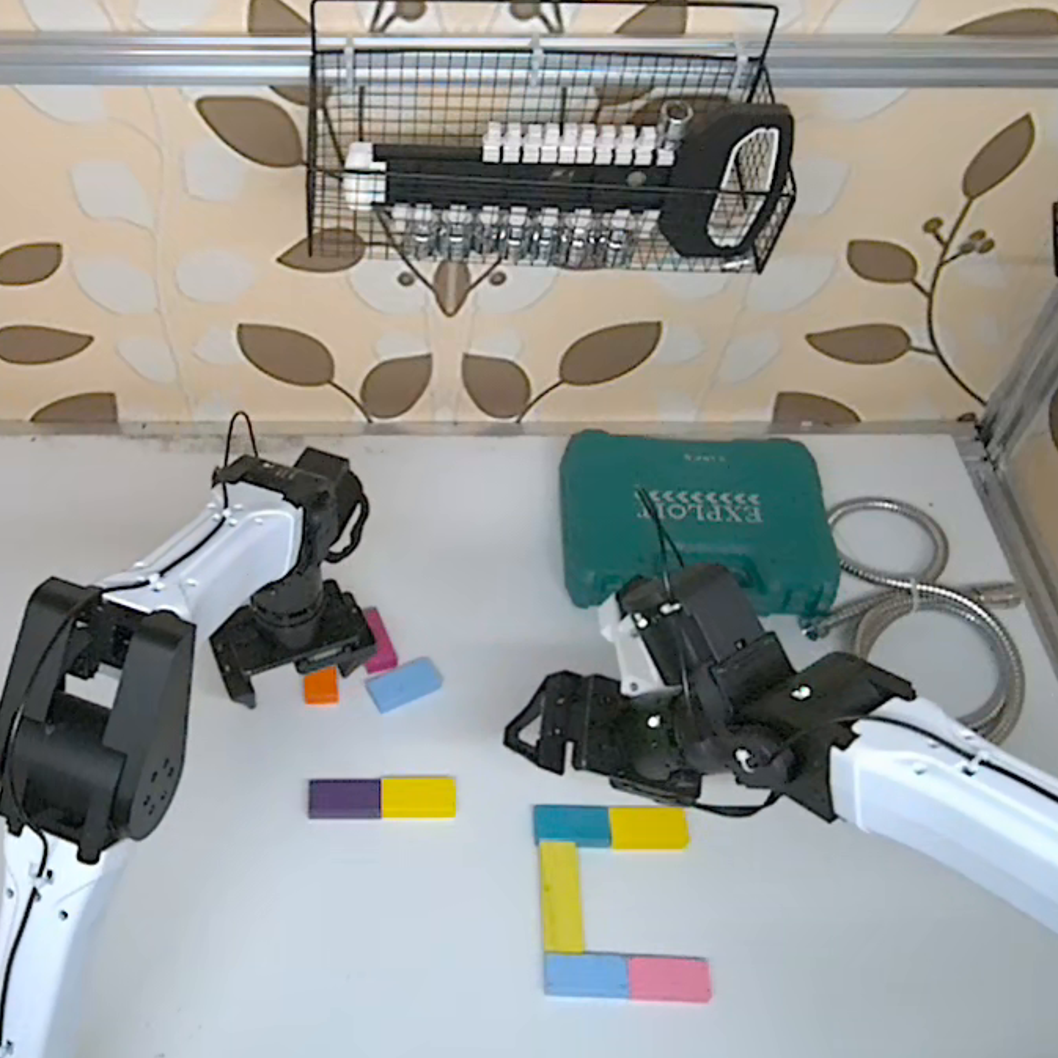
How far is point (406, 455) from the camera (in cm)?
124.0
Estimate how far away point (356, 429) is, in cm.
126.8
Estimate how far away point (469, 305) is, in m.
1.154
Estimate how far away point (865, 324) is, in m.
1.164
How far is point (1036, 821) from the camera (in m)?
0.510
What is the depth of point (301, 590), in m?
0.877
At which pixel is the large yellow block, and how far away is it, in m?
(423, 796), 0.949 m
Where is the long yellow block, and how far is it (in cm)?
(563, 862), 91.9 cm
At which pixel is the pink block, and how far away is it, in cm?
(654, 978), 85.2 cm
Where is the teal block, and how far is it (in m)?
(549, 826), 0.931 m
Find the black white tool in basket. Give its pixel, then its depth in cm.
(717, 178), 85.3 cm
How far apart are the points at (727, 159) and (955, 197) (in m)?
0.350
